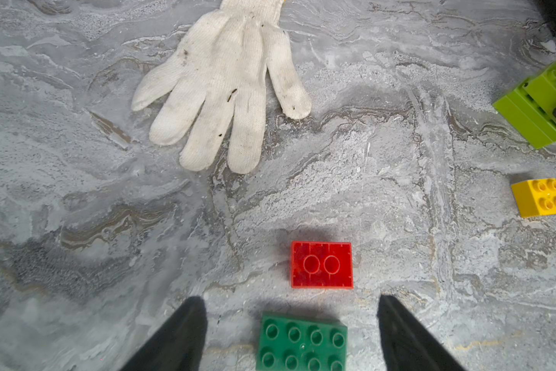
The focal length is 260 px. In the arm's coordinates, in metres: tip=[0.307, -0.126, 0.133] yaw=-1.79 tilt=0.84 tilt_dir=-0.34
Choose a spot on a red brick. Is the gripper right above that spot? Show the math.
Red brick: pixel (321, 265)
Going straight down, the gripper lands at: (275, 289)
Gap right in the image ~ 0.035 m
Gap up in the image ~ 0.017 m
Image right, in the arm's axes = (cos(yaw), sin(yaw)) = (cos(-1.79), sin(-1.79)) = (-0.217, -0.976)
Image up, in the arm's axes = (-sin(yaw), cos(yaw)) = (0.976, -0.217)
Move = gap right * image right + gap up * image up = 0.035 * (-0.217, -0.976) + 0.017 * (0.976, -0.217) = (0.009, -0.038) m
Target = tip + move = (0.307, -0.126) + (0.009, -0.038) = (0.316, -0.164) m
Distance to move = sqrt(0.009**2 + (-0.038)**2) = 0.039 m
Lined up (within 0.02 m)? 0.039 >= 0.02, so no
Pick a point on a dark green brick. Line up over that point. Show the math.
Dark green brick: pixel (302, 346)
Going straight down, the gripper lands at: (275, 289)
Gap right in the image ~ 0.019 m
Gap up in the image ~ -0.034 m
Image right, in the arm's axes = (cos(yaw), sin(yaw)) = (cos(-1.79), sin(-1.79)) = (-0.217, -0.976)
Image up, in the arm's axes = (-sin(yaw), cos(yaw)) = (0.976, -0.217)
Move = gap right * image right + gap up * image up = 0.019 * (-0.217, -0.976) + (-0.034) * (0.976, -0.217) = (-0.037, -0.011) m
Target = tip + move = (0.307, -0.126) + (-0.037, -0.011) = (0.270, -0.137) m
Distance to move = sqrt((-0.037)**2 + (-0.011)**2) = 0.039 m
Lined up already (within 0.02 m)? 0.039 >= 0.02, so no
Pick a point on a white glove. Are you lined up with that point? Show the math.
White glove: pixel (225, 74)
Going straight down, the gripper lands at: (275, 289)
Gap right in the image ~ -0.052 m
Gap up in the image ~ 0.183 m
Image right, in the arm's axes = (cos(yaw), sin(yaw)) = (cos(-1.79), sin(-1.79)) = (-0.217, -0.976)
Image up, in the arm's axes = (-sin(yaw), cos(yaw)) = (0.976, -0.217)
Move = gap right * image right + gap up * image up = -0.052 * (-0.217, -0.976) + 0.183 * (0.976, -0.217) = (0.190, 0.011) m
Target = tip + move = (0.307, -0.126) + (0.190, 0.011) = (0.497, -0.115) m
Distance to move = sqrt(0.190**2 + 0.011**2) = 0.190 m
Lined up (within 0.02 m)? 0.190 >= 0.02, so no
